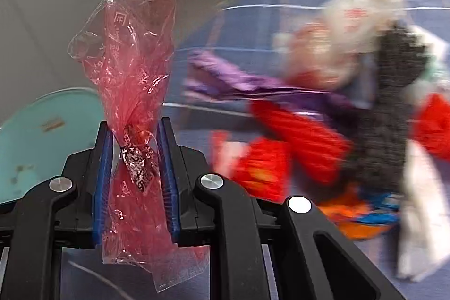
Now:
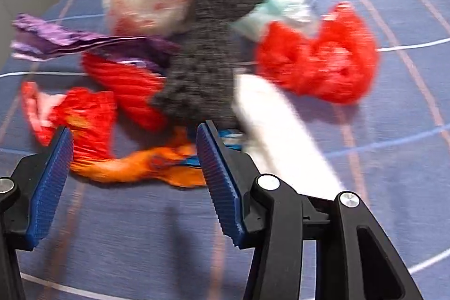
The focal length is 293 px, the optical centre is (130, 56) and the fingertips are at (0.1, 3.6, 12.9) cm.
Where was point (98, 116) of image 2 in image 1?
[276, 168]
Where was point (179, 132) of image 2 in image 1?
[351, 190]
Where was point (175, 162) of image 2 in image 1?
[350, 219]
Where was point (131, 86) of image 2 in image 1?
[310, 141]
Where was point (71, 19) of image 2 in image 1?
[223, 49]
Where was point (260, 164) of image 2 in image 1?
[413, 223]
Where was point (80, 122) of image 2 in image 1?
[262, 174]
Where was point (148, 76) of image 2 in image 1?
[328, 133]
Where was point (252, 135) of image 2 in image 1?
[411, 197]
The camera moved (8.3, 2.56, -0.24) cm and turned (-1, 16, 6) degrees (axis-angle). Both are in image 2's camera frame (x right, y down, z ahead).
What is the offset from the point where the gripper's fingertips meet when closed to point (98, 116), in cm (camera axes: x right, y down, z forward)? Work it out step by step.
In image 1: (276, 168)
Lens distortion: too large to triangulate
Depth by eye ≈ 21.1 cm
Right of the camera ≈ -2.3 cm
Down from the camera ≈ 4.5 cm
Offset = (right, down, depth) − fingertips = (-2.3, 4.5, 21.1) − (0.1, 3.6, 12.9) = (-2.4, 0.9, 8.2) cm
Would closing now pinch that exact spot? no
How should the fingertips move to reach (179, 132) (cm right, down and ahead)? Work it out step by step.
In image 1: (351, 190)
Lens distortion: too large to triangulate
Depth by eye ≈ 18.5 cm
Right of the camera ≈ 3.2 cm
Down from the camera ≈ 5.0 cm
Offset = (right, down, depth) − fingertips = (3.2, 5.0, 18.5) − (0.1, 3.6, 12.9) = (3.1, 1.4, 5.6) cm
Would closing now pinch that exact spot? no
